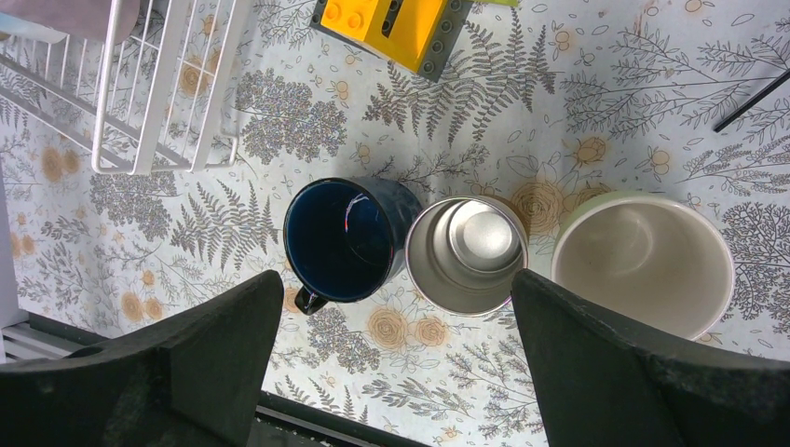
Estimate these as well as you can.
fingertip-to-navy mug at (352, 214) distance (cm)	22
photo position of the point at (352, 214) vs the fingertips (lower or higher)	higher
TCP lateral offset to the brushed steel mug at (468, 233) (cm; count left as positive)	-6
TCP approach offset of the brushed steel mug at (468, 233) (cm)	13
